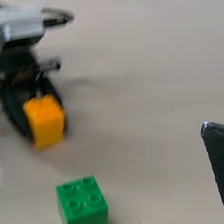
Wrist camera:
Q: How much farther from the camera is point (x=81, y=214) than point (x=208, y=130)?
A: 10.7 cm.
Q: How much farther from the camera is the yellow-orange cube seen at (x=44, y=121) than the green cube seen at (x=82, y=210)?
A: 7.1 cm.
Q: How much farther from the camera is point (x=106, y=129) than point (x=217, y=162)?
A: 22.4 cm.
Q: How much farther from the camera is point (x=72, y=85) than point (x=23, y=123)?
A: 9.2 cm.
